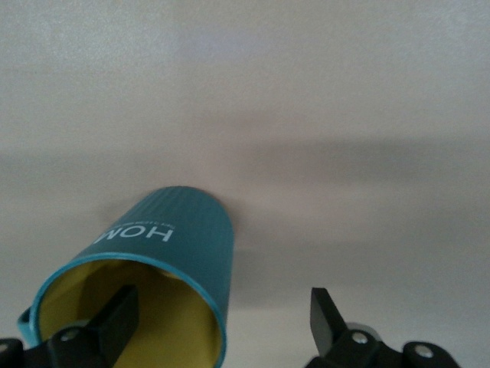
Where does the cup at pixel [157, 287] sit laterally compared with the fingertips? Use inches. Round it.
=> left by 2 in
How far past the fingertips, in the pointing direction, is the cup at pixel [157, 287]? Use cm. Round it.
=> about 4 cm
